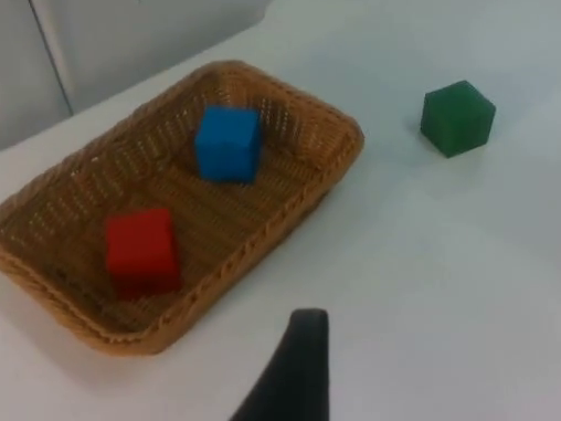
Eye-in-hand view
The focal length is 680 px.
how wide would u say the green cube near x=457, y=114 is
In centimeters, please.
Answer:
7.4
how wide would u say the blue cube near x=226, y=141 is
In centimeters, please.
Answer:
6.1
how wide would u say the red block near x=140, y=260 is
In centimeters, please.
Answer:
5.1
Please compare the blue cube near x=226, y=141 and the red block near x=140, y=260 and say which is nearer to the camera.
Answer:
red block
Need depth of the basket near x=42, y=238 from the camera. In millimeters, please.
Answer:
568
